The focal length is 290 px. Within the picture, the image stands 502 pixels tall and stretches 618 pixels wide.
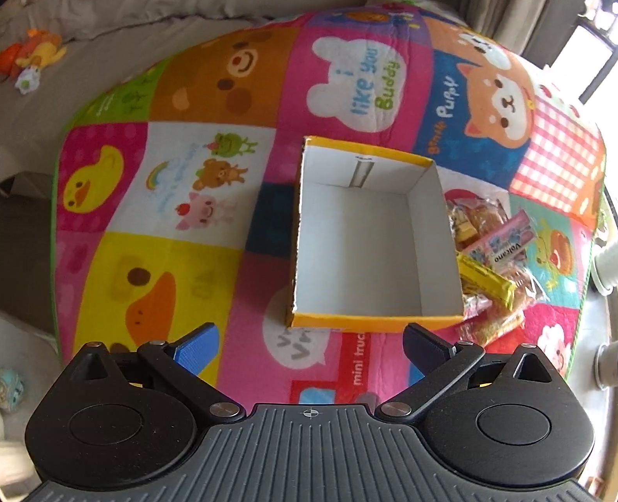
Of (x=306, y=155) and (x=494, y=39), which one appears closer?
(x=306, y=155)

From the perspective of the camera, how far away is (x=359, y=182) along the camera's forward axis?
0.352m

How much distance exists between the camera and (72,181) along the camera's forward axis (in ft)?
1.173

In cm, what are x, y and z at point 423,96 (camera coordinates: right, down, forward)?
(16.0, -21.8, 34.7)

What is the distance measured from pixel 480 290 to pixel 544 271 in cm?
21.5

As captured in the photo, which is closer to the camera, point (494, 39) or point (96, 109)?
point (96, 109)

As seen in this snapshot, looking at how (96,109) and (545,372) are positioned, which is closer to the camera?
(545,372)

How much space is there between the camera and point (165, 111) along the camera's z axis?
0.362 m

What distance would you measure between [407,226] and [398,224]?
12 mm

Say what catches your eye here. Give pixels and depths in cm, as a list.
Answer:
- colourful play mat (184, 181): 35.5 cm

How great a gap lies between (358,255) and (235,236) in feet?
0.464

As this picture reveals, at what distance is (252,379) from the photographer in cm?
26.4

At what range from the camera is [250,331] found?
284 mm

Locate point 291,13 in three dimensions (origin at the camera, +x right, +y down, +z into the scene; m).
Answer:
(-0.057, -0.758, 0.699)

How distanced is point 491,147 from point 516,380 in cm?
44.0

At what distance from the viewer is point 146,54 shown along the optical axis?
614 mm

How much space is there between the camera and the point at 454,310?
0.253m

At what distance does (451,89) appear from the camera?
0.337m
